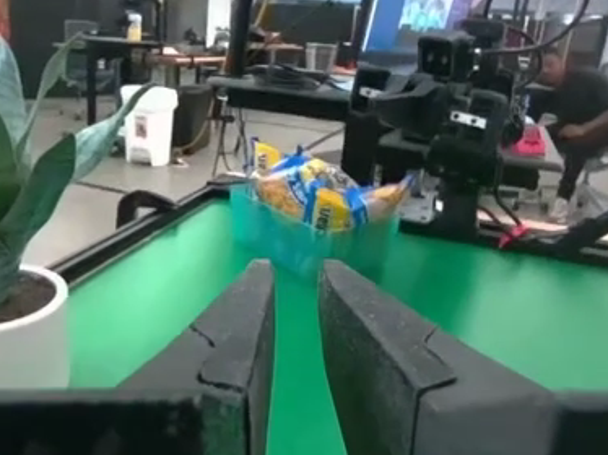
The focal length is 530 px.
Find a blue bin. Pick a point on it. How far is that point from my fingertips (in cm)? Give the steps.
Where the fingertips would meet: pixel (298, 282), depth ~ 11.0 cm
Blue bin: pixel (280, 239), depth ~ 58.7 cm
Forward = object depth - fingertip depth = 58.7 - 11.0 = 47.7 cm
Right of the fingertips ~ 2.4 cm
Down from the fingertips ~ 3.6 cm
Straight-line distance = sqrt(forward**2 + right**2 + down**2) = sqrt(47.7**2 + 2.4**2 + 3.6**2) = 47.9 cm
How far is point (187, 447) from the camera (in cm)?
3.6
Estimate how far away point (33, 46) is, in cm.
562.5
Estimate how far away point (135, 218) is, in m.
0.716
